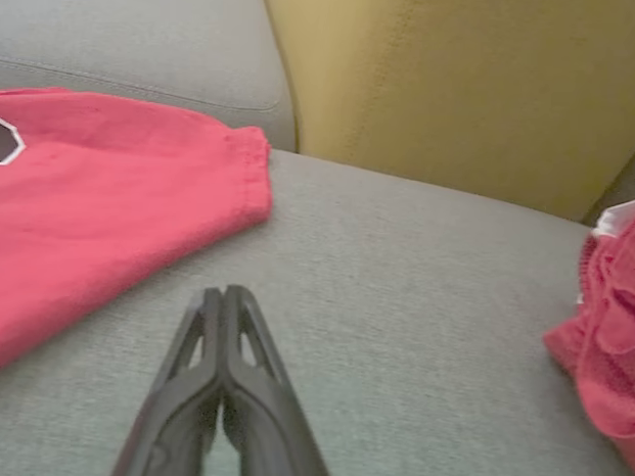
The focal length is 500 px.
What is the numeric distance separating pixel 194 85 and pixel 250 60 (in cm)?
11.7

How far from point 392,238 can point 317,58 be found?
0.37 metres

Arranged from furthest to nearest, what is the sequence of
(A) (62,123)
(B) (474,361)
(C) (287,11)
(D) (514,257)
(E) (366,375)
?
(C) (287,11), (D) (514,257), (A) (62,123), (B) (474,361), (E) (366,375)

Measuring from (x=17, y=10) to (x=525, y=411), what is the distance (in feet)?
1.93

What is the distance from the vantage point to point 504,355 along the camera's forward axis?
25.2 cm

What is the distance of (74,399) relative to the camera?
151 millimetres

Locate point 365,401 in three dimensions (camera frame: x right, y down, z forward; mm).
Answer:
(18, 63, 197)

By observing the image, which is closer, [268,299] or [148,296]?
[148,296]

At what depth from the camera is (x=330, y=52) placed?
0.57 m

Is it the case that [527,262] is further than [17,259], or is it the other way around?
[527,262]

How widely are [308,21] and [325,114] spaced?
0.659 ft

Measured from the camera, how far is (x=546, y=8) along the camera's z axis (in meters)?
0.46

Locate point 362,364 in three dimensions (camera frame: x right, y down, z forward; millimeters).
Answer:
(18, 52, 213)

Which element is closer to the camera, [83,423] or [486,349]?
[83,423]

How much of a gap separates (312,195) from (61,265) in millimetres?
177

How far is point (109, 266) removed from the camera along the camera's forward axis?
0.626 ft

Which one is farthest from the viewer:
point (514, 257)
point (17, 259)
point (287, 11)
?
point (287, 11)

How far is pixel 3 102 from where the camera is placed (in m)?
0.26

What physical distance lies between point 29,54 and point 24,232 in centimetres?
37.7

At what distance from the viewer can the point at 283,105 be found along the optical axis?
59.6 cm

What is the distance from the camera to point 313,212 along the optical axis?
304mm

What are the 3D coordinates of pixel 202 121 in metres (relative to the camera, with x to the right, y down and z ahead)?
(-0.078, -0.081, 0.343)

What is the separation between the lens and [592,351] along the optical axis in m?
0.21
